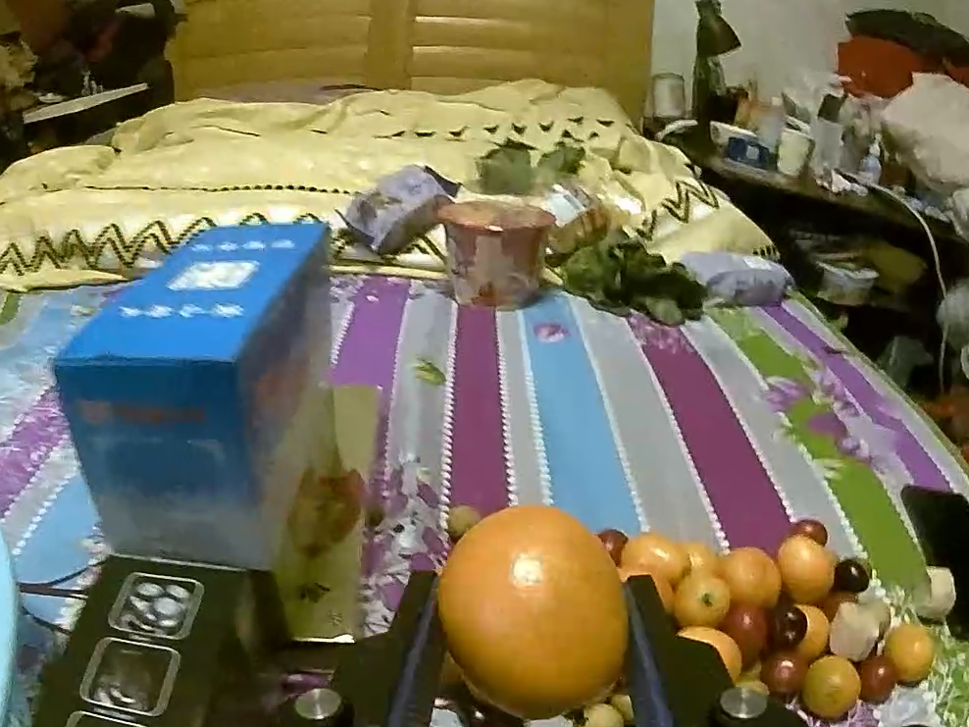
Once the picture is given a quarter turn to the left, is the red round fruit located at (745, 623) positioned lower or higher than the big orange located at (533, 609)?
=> Higher.
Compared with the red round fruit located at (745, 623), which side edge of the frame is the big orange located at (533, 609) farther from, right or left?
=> Right.
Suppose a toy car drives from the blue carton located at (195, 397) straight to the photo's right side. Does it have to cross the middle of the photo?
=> Yes.
